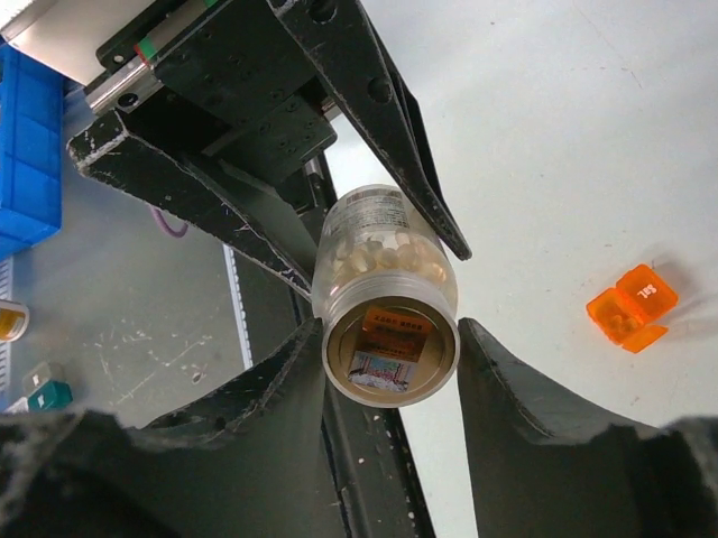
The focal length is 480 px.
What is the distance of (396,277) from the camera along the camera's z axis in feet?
0.445

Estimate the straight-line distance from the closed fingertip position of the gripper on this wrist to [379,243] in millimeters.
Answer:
26

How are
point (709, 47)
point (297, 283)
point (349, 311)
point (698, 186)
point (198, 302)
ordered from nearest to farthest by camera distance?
point (349, 311)
point (297, 283)
point (698, 186)
point (709, 47)
point (198, 302)

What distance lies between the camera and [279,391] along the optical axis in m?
0.089

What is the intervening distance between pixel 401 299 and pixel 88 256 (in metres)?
0.630

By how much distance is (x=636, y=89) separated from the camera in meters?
0.421

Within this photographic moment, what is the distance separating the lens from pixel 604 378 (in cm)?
36.4

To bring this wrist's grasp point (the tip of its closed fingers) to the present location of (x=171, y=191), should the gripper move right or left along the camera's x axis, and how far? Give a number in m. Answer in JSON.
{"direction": "left", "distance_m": 0.072}

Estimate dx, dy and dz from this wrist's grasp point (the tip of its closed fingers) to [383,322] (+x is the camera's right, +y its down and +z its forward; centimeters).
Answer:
(-0.4, -0.3, -1.7)

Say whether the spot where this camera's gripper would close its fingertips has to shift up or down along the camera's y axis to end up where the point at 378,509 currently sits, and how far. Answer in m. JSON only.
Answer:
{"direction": "down", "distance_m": 0.183}

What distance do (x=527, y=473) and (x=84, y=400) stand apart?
0.622 m

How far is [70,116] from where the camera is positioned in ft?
2.480

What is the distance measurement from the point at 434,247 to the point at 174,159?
8.7 cm

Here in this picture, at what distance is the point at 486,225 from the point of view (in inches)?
17.38

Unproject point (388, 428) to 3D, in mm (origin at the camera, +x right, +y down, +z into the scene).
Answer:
(27, 139, 419)

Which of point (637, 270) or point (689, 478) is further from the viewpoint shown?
point (637, 270)

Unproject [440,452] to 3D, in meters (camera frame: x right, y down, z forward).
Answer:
(0.068, 0.153, 0.397)

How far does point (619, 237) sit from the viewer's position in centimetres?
39.0

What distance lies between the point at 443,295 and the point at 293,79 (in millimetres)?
93

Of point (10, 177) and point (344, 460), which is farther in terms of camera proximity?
point (10, 177)

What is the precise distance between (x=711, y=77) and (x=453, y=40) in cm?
25.3

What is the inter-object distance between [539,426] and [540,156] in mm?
422

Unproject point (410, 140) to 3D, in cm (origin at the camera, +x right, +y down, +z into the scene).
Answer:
(1.8, -4.4, 16.6)

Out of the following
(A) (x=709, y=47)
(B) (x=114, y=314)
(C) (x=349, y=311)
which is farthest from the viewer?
(B) (x=114, y=314)

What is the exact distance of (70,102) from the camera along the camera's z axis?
76.7cm

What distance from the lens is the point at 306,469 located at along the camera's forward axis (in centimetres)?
9.3

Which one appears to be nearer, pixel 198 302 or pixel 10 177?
pixel 198 302
